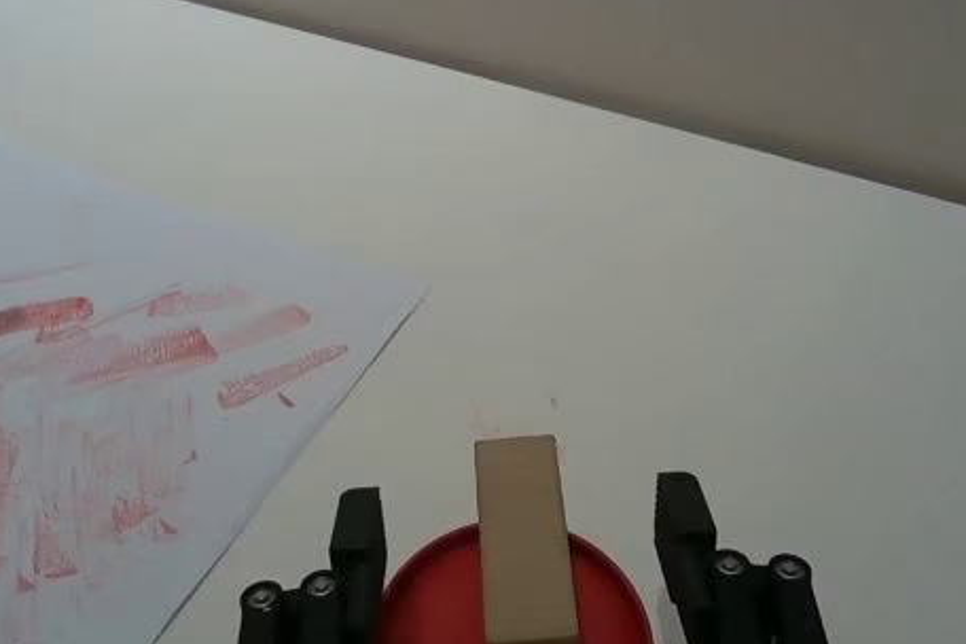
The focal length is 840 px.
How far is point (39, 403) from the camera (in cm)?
25.1
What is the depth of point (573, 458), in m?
0.248
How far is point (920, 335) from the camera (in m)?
0.283
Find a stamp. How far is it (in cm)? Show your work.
Position in the image: (522, 570)
Endpoints: (481, 563), (570, 555)
Apparent size = √((570 - 481)² + (563 - 555)²) = 89 px
Actual size ≈ 1.6 cm
Depth = focal length × actual size / apparent size = 840 × 1.6 / 89 = 15.1 cm
